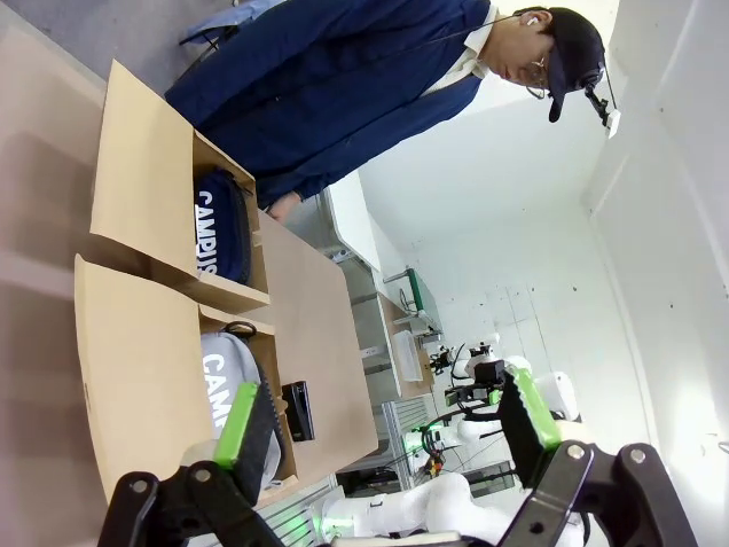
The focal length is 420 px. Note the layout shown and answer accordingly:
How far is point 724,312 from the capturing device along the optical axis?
1.844m

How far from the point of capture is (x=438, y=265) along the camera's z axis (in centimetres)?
385.5

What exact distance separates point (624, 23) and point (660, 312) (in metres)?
2.165

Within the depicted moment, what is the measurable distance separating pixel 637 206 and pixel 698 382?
1.420 metres

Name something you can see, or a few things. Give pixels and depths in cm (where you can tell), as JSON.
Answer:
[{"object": "grey case", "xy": [227, 383]}, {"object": "stapler", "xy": [298, 408], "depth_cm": 76.5}, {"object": "box", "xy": [136, 210], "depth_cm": 38.9}, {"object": "navy case", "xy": [218, 227], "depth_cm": 60.8}]

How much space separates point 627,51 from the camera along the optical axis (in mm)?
2180

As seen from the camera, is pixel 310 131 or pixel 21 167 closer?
pixel 21 167

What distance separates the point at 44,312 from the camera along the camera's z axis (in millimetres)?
334

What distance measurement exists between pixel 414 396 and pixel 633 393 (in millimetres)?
2259

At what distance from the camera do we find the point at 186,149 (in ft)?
1.752

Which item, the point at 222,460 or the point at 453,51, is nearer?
the point at 222,460

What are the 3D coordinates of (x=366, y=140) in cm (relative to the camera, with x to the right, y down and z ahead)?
(0.4, -29.4, 88.8)

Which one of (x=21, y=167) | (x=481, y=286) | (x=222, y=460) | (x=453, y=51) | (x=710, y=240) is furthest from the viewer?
(x=481, y=286)

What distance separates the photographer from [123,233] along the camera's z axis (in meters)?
0.360

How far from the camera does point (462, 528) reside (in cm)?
82.4

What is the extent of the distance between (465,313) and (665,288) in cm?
177.0

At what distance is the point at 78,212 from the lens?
0.411 meters

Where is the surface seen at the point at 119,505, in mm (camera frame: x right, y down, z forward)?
(-56, 53, 73)
